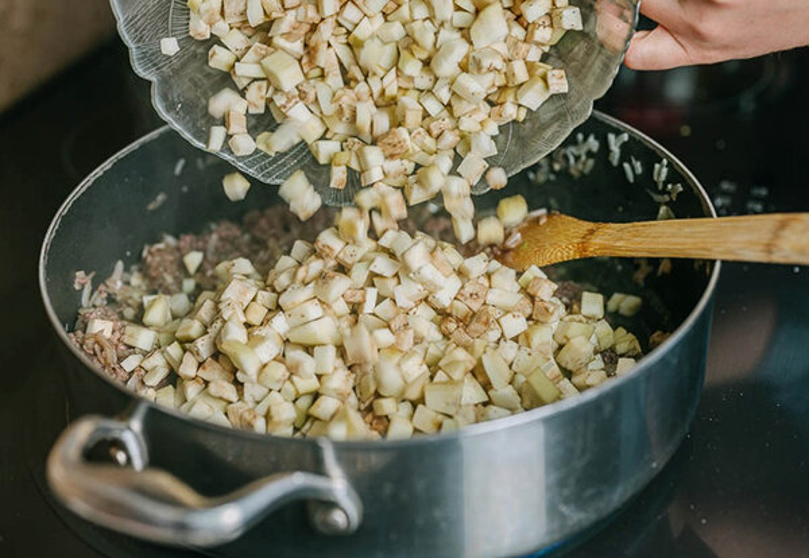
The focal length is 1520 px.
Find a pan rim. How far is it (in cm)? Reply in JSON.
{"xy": [415, 440], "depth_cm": 58.3}
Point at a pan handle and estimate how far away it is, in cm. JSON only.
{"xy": [174, 499], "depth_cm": 55.5}
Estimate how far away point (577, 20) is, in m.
0.733
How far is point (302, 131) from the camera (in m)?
0.770
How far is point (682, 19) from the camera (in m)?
0.730
